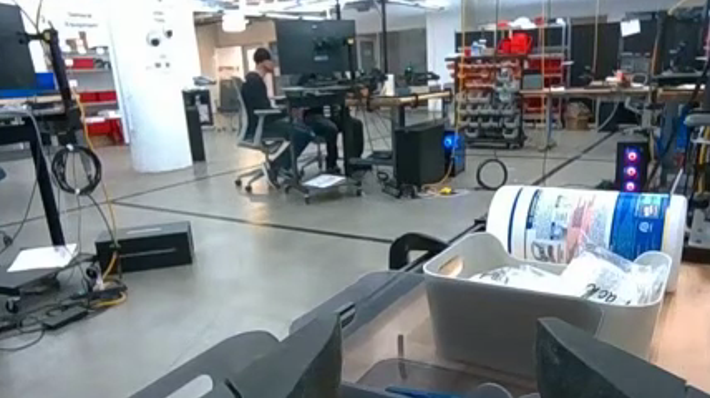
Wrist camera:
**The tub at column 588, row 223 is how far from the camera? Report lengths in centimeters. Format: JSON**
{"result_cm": 42.3}

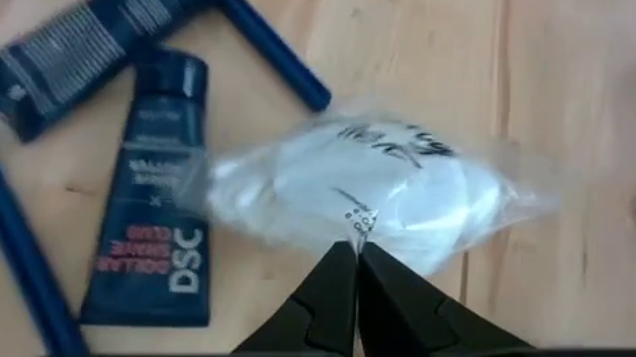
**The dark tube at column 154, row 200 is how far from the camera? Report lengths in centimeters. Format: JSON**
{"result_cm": 16.3}

